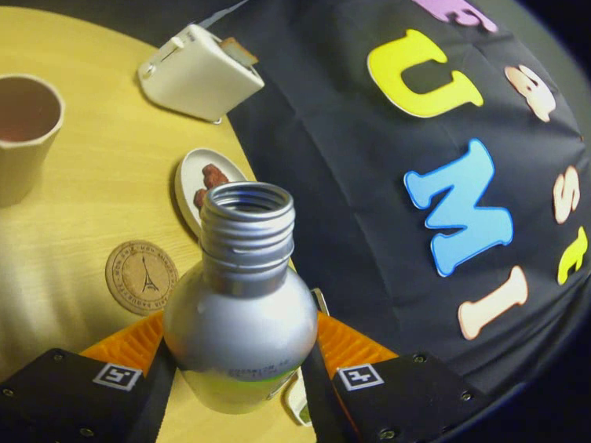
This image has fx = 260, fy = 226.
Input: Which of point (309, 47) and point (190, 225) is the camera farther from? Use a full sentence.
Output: Of point (309, 47) and point (190, 225), the one with the larger depth is point (309, 47).
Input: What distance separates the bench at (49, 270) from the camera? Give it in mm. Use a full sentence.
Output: Relative to the camera, the bench at (49, 270) sits at a depth of 129 millimetres.
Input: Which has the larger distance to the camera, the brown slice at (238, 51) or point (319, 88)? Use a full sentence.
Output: Given the brown slice at (238, 51) and point (319, 88), the farther one from the lens is point (319, 88).
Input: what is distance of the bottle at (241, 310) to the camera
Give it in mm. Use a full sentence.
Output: From the viewpoint of this photo, the bottle at (241, 310) is 82 millimetres away.
